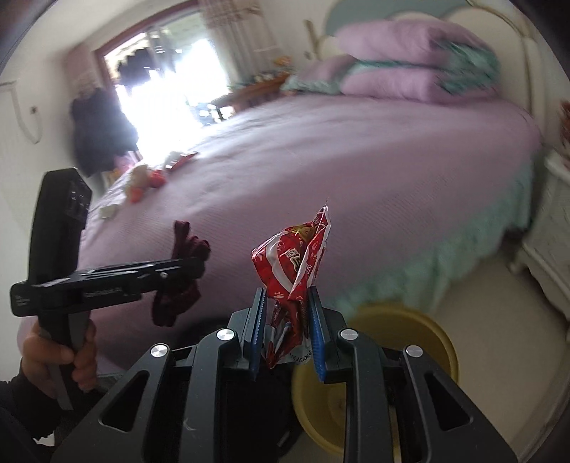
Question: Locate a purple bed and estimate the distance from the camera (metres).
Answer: [356, 160], 0.283 m

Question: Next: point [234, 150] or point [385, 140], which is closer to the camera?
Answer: Point [385, 140].

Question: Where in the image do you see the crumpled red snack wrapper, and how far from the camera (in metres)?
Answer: [296, 260], 0.123 m

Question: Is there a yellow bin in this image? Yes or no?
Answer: Yes.

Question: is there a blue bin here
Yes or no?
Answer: No.

